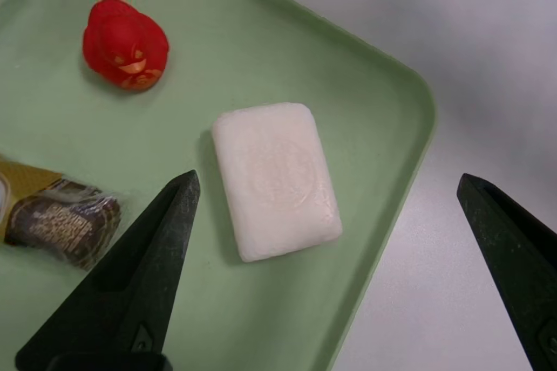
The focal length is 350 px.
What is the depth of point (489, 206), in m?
0.102
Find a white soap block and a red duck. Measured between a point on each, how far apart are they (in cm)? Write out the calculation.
White soap block: at (277, 181), depth ≈ 18.9 cm
Red duck: at (124, 46), depth ≈ 17.7 cm
Offset in the image plane ≈ 10.4 cm
Depth offset = 18.9 − 17.7 = 1.2 cm
Distance = √(offset in the image plane² + depth offset²) = √(10.4² + 1.2²) = 10.5 cm
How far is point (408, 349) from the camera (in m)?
0.213
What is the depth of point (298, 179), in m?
0.191
